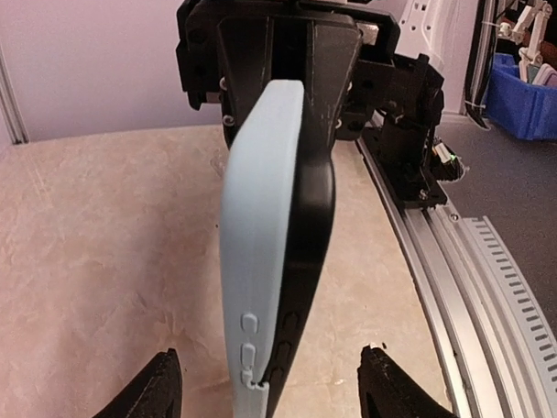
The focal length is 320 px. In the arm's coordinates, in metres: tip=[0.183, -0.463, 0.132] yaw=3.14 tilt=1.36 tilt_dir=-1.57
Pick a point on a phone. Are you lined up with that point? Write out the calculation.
Phone: pixel (311, 225)
Where the gripper would land if lowered straight down: (268, 366)
Error right in the image ≈ 0.009 m
Error up in the image ≈ -0.005 m, ignoring height (the point only appears above the landing spot because of the viewpoint)
Image right, in the arm's axes = (cos(yaw), sin(yaw)) = (cos(3.14), sin(3.14)) = (-1.000, 0.002)
Image up, in the arm's axes = (-sin(yaw), cos(yaw)) = (-0.002, -1.000)
Move = error right × image right + error up × image up = 0.009 × (-1.000, 0.002) + (-0.005) × (-0.002, -1.000) = (-0.009, 0.005) m
New position = tip + move = (0.183, -0.463) + (-0.009, 0.005) = (0.174, -0.458) m
Distance to move = √((-0.009)² + 0.005²) = 0.010 m
Lined up (within 0.02 m)? 0.010 < 0.02, so yes
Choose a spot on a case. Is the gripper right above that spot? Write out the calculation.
Case: pixel (262, 244)
Where the gripper would land if lowered straight down: (268, 366)
Error right in the image ≈ 0.001 m
Error up in the image ≈ -0.007 m, ignoring height (the point only appears above the landing spot because of the viewpoint)
Image right, in the arm's axes = (cos(yaw), sin(yaw)) = (cos(3.14), sin(3.14)) = (-1.000, 0.002)
Image up, in the arm's axes = (-sin(yaw), cos(yaw)) = (-0.002, -1.000)
Move = error right × image right + error up × image up = 0.001 × (-1.000, 0.002) + (-0.007) × (-0.002, -1.000) = (-0.001, 0.007) m
New position = tip + move = (0.183, -0.463) + (-0.001, 0.007) = (0.182, -0.456) m
Distance to move = √((-0.001)² + 0.007²) = 0.007 m
Lined up (within 0.02 m)? 0.007 < 0.02, so yes
